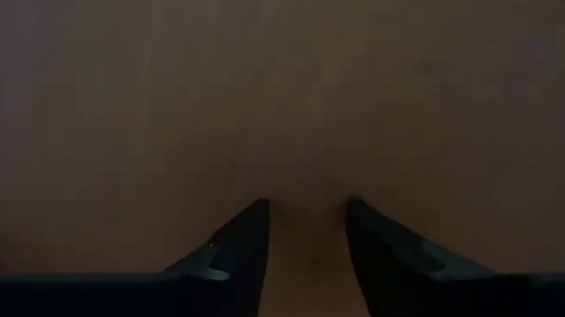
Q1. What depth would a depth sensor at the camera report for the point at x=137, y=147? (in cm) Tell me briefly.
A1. The point at x=137, y=147 lies at roughly 10.6 cm from the camera.

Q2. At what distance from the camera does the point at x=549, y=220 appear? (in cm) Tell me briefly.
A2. Looking through the camera, the point at x=549, y=220 is about 10.3 cm away.

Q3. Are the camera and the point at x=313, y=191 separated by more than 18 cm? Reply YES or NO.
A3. NO

